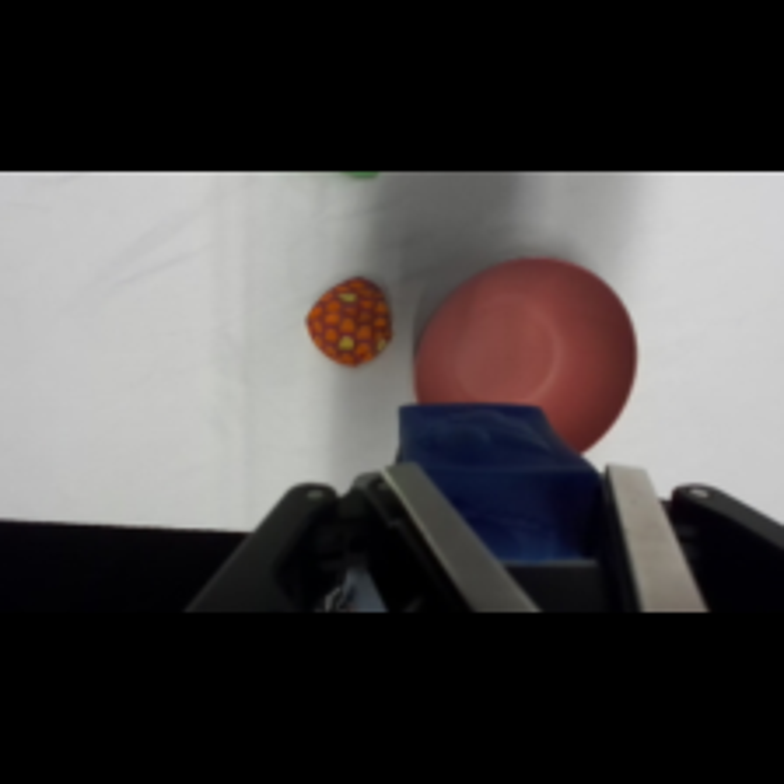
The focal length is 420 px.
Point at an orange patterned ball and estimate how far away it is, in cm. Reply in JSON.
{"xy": [351, 323], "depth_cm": 33.0}
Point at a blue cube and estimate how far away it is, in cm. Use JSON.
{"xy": [495, 477], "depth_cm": 11.8}
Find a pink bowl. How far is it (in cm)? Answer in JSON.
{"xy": [530, 348], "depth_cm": 38.8}
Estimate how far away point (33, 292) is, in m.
0.367
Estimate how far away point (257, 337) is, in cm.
38.4
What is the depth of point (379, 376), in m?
0.397
